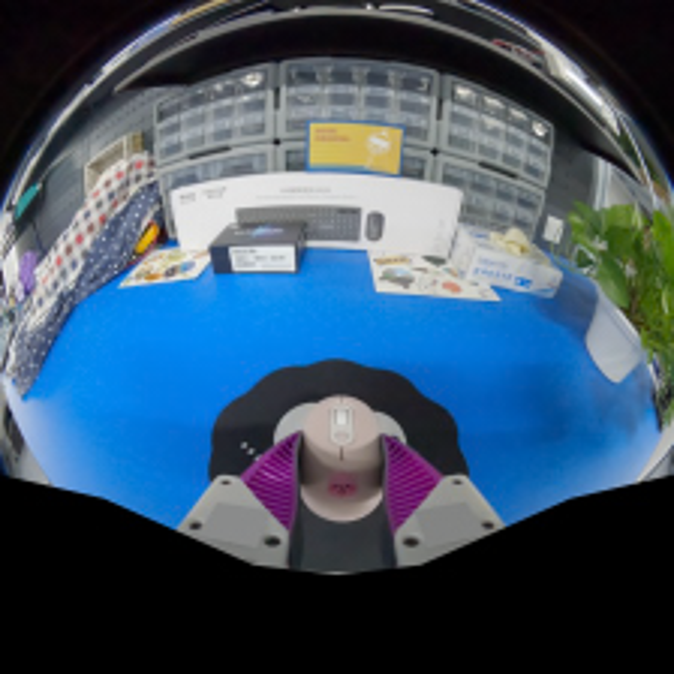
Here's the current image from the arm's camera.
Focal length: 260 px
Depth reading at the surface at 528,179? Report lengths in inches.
14.4 inches

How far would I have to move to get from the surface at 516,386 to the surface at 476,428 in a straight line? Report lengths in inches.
3.4 inches

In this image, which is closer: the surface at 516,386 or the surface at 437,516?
the surface at 437,516

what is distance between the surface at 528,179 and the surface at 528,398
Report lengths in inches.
18.6 inches

